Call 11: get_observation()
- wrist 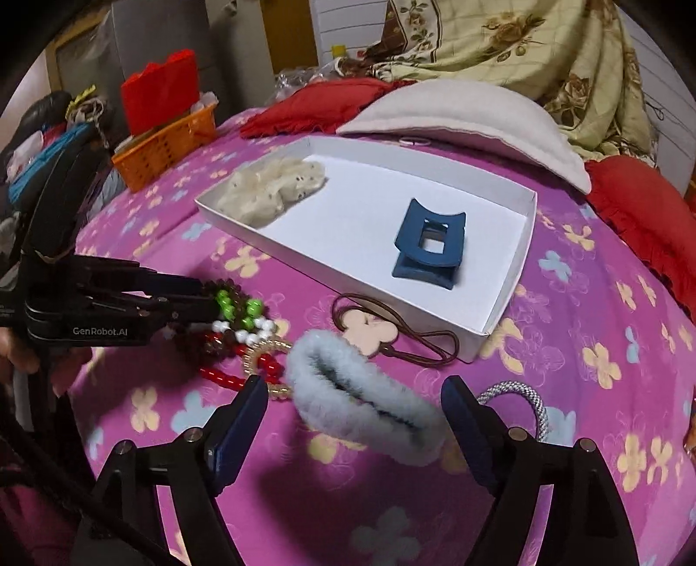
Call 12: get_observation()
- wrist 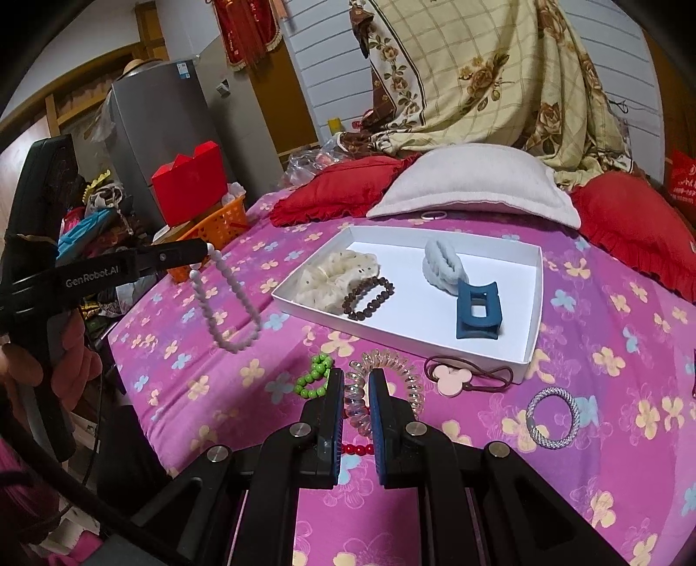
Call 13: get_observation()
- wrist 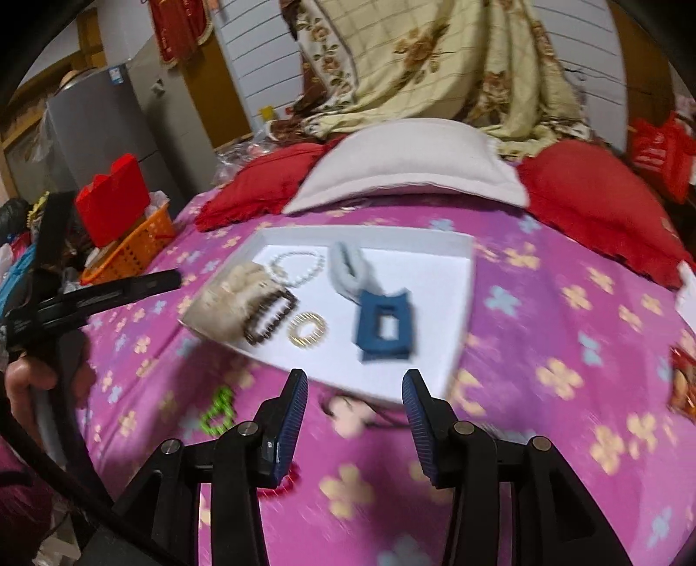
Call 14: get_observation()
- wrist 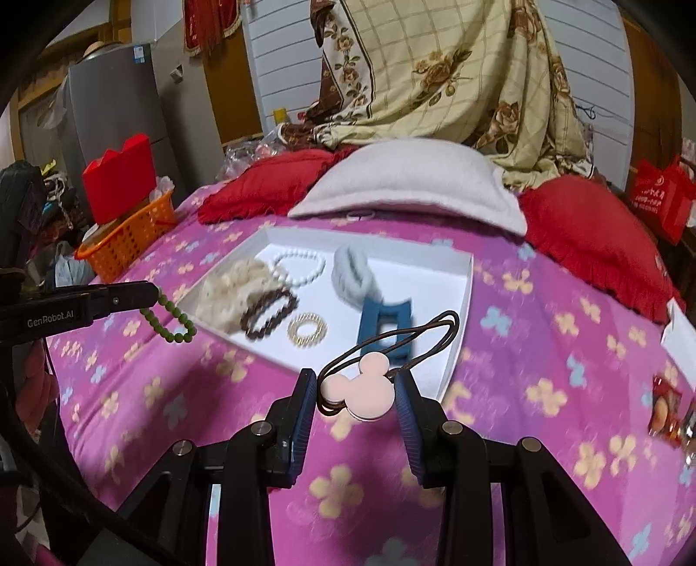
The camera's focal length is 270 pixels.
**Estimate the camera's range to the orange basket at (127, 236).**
46.5 centimeters

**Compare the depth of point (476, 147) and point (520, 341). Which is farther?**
Point (476, 147)

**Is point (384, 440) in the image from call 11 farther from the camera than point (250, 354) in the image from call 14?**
No

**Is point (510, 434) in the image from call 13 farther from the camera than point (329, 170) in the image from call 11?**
No

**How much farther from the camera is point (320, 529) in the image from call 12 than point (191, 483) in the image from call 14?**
10.8 centimeters

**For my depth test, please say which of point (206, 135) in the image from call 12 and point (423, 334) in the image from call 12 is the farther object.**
Point (206, 135) in the image from call 12

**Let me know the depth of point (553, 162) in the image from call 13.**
30.9 centimeters

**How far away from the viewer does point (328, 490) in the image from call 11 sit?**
11.9 centimeters

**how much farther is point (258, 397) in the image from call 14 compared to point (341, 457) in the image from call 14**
4.7 centimeters

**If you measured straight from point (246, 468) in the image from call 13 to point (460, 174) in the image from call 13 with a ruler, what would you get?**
42.3 centimeters

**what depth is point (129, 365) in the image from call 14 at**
27.1 centimeters

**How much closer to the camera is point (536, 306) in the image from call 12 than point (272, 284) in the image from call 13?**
8.3 centimeters

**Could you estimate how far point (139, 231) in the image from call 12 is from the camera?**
117.3 centimeters

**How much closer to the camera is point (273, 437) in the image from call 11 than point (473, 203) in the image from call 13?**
24.4 centimeters

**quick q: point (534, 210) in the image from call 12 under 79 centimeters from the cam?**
Yes

